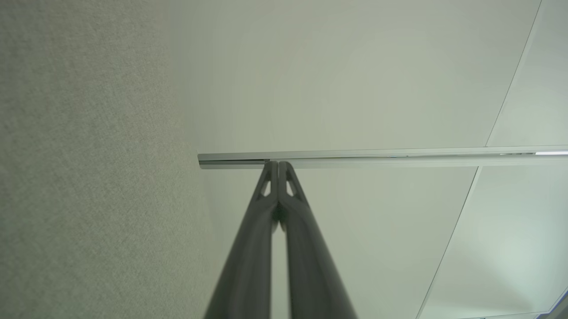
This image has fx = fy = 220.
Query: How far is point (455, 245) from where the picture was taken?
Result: 883 millimeters
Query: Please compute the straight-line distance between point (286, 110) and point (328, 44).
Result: 219 millimeters
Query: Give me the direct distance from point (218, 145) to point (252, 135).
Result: 126 millimeters
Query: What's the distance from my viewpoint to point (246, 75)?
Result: 643 millimeters
